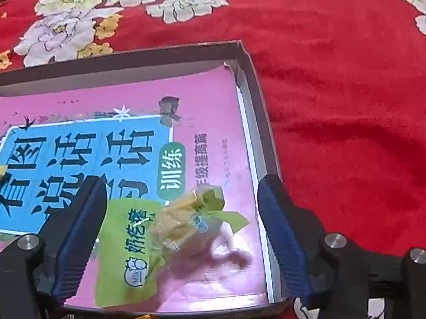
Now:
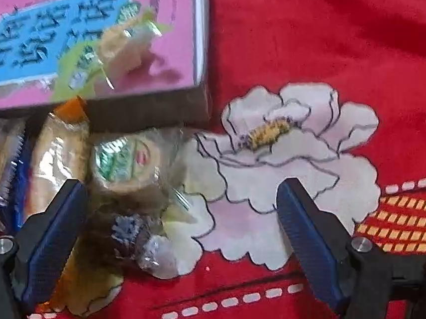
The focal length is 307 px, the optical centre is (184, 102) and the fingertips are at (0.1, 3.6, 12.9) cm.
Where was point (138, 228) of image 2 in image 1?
out of view
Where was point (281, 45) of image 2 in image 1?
[349, 210]
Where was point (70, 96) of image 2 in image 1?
[134, 304]
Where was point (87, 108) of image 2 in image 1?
out of view
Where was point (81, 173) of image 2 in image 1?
out of view
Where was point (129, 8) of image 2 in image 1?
[171, 153]
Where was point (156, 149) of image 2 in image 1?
out of view
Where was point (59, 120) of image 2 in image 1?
out of view
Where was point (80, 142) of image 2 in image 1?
out of view
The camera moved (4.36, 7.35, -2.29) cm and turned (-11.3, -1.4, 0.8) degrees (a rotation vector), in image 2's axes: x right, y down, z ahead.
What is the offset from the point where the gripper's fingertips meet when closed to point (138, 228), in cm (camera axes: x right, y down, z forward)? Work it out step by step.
In image 1: out of view, so can't triangulate
Depth by eye ~ 11.4 cm
Right of the camera ~ -1.8 cm
Down from the camera ~ 5.0 cm
From the fingertips = (right, down, depth) - fingertips = (-1.8, 5.0, 11.4) - (0.1, 3.6, 12.9) = (-1.9, 1.4, -1.5) cm
If I closed now, would that point be between the fingertips? yes
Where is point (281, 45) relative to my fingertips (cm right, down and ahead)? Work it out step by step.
In image 1: (349, 210)
Lens distortion: too large to triangulate
Depth by eye ~ 19.2 cm
Right of the camera ~ 6.4 cm
Down from the camera ~ -3.7 cm
From the fingertips = (right, down, depth) - fingertips = (6.4, -3.7, 19.2) - (0.1, 3.6, 12.9) = (6.3, -7.3, 6.3) cm
If I closed now, would that point be between the fingertips? no
